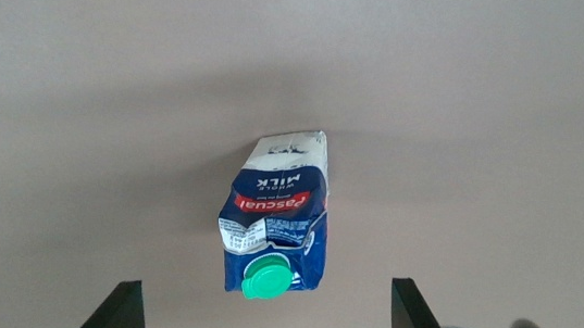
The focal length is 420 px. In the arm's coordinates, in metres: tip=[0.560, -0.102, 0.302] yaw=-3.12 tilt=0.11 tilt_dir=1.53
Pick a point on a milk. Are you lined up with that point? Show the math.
Milk: at (276, 218)
Spot straight below the gripper: (284, 124)
Gap right in the image ≈ -0.001 m
Gap up in the image ≈ -0.022 m
Image right, in the arm's axes = (cos(yaw), sin(yaw)) = (cos(-3.12), sin(-3.12)) = (-1.000, -0.022)
Image up, in the arm's axes = (-sin(yaw), cos(yaw)) = (0.022, -1.000)
Move = gap right × image right + gap up × image up = -0.001 × (-1.000, -0.022) + (-0.022) × (0.022, -1.000) = (0.001, 0.022) m
Goal = tip + move = (0.560, -0.102) + (0.001, 0.022) = (0.561, -0.080) m
Distance to move = √(0.001² + 0.022²) = 0.022 m
Lined up (within 0.02 m)? 0.022 ≥ 0.02, so no
